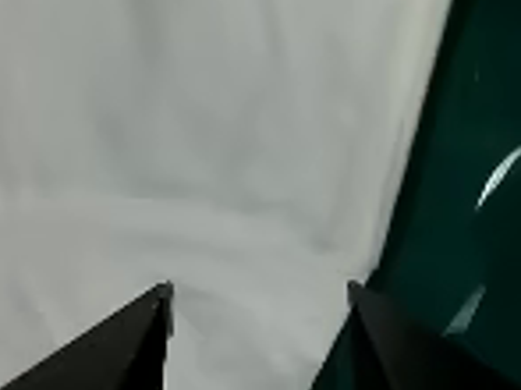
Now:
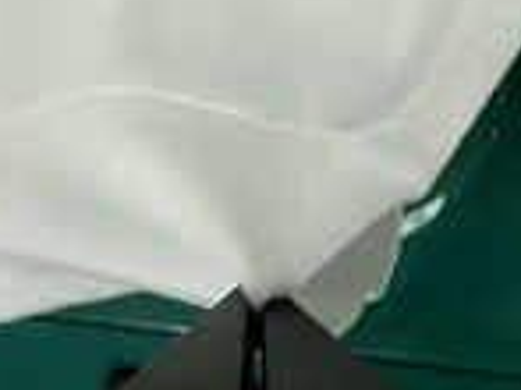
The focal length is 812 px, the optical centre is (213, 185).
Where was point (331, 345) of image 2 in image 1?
on the gripper
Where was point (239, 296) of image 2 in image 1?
on the gripper
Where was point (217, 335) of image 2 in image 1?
on the gripper
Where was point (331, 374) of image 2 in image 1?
on the gripper
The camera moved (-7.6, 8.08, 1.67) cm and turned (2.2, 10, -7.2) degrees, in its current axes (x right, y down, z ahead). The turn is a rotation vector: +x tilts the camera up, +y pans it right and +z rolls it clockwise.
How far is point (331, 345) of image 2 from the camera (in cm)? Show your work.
Match in image 1: it moves with the camera, so can't triangulate
Estimated depth ≈ 13.3 cm
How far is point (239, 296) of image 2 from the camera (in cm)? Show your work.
Match in image 1: it moves with the camera, so can't triangulate
Estimated depth ≈ 15.7 cm
